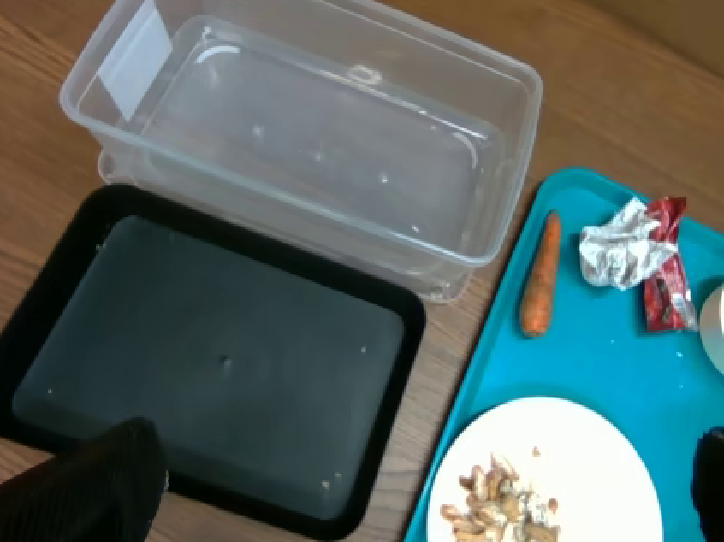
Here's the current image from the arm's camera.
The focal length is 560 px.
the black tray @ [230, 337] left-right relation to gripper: left
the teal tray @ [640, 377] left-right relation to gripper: right
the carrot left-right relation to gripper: right
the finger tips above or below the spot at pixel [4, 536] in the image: above
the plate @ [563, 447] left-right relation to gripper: right
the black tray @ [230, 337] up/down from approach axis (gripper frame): down: 17 cm
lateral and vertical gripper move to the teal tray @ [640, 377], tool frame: right: 19 cm and down: 25 cm
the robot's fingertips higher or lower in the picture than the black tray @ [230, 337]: lower
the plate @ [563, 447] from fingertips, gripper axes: right: 11 cm, down: 27 cm and forward: 27 cm
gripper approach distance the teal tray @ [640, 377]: 33 cm
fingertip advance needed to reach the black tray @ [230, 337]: 29 cm
